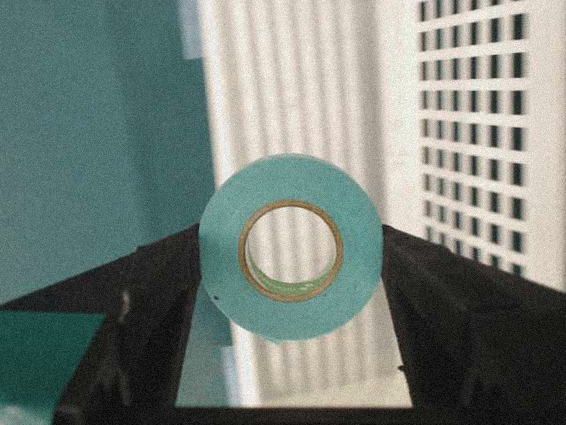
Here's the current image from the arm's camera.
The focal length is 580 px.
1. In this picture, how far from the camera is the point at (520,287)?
about 0.100 metres
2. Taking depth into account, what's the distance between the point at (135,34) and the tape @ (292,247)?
about 0.148 metres
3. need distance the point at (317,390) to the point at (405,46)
about 0.219 metres
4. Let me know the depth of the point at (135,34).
about 0.306 metres
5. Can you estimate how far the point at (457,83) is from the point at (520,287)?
about 0.209 metres
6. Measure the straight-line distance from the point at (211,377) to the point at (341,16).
about 0.229 metres
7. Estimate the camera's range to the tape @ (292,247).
about 0.346 metres
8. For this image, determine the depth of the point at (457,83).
about 0.287 metres
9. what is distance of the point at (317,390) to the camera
about 0.374 metres
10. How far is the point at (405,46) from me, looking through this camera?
about 0.327 metres
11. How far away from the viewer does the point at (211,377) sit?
about 0.361 metres
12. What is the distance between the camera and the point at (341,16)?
about 0.321 metres
